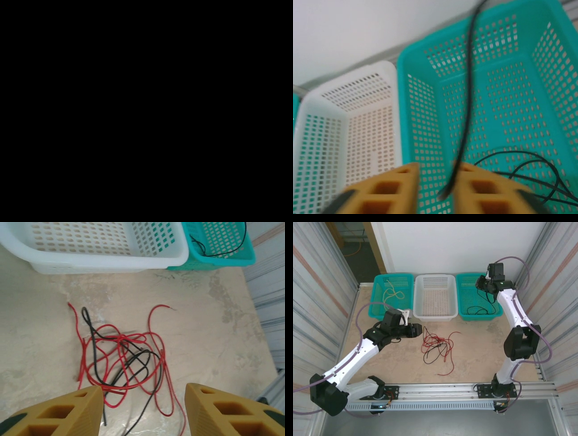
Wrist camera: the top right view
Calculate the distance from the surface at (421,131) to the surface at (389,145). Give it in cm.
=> About 12.9 cm apart.
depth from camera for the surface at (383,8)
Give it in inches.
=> Looks like 13.8 in.
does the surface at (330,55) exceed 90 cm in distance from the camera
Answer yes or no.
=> No
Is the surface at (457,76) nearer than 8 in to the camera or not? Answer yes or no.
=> No
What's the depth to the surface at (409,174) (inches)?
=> About 3.1 in.
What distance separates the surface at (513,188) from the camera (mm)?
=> Approximately 66 mm.
